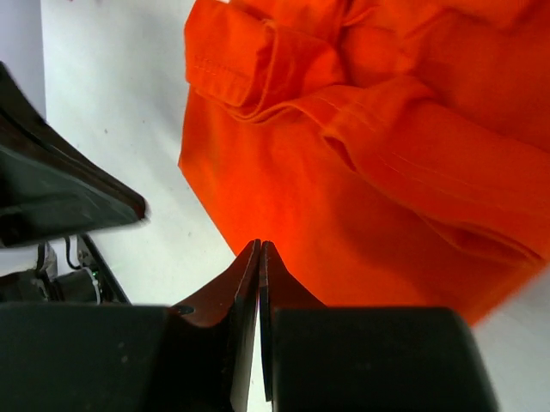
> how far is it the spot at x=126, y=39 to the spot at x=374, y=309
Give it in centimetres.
38.2 cm
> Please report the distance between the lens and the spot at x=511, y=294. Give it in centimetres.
13.7 cm
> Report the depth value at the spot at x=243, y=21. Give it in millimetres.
177 mm
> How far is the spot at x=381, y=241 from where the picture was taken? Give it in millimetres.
165 mm
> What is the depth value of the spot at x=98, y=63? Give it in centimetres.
39.0 cm
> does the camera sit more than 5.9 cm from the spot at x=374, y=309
no
